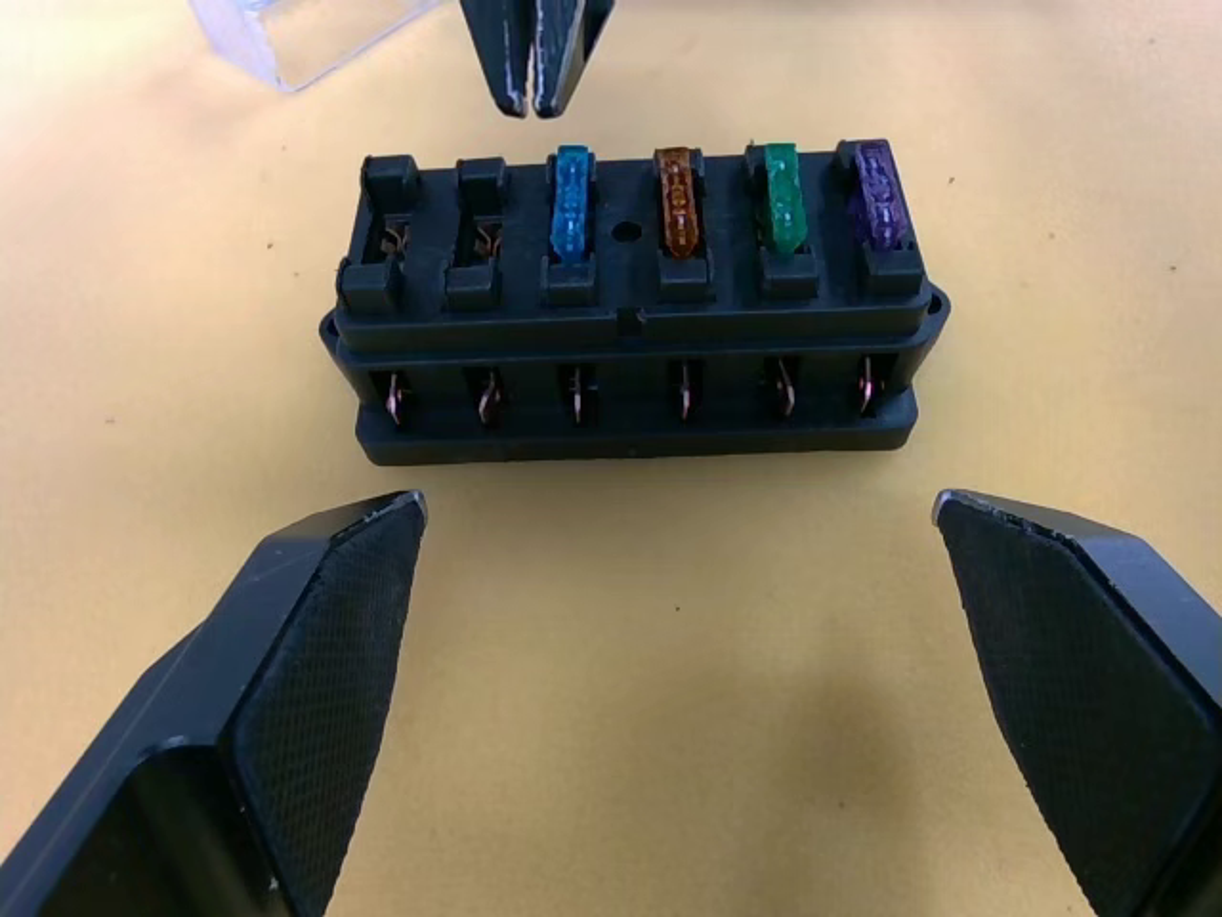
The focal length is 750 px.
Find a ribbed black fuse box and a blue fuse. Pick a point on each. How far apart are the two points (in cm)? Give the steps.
Ribbed black fuse box: pixel (680, 300), depth: about 11.1 cm
Blue fuse: pixel (569, 211), depth: about 11.4 cm
Difference in the image plane: about 2.2 cm
Depth difference = 11.4 - 11.1 = 0.3 cm
Distance = sqrt(difference in the image plane^2 + depth difference^2) = sqrt(2.2^2 + 0.3^2) = 2.2 cm
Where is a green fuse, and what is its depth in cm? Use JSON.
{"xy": [787, 214], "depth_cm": 11.1}
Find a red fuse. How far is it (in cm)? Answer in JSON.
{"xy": [680, 224], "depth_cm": 11.2}
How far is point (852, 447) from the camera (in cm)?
12.7
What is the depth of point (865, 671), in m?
0.11
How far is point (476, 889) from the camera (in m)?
0.10
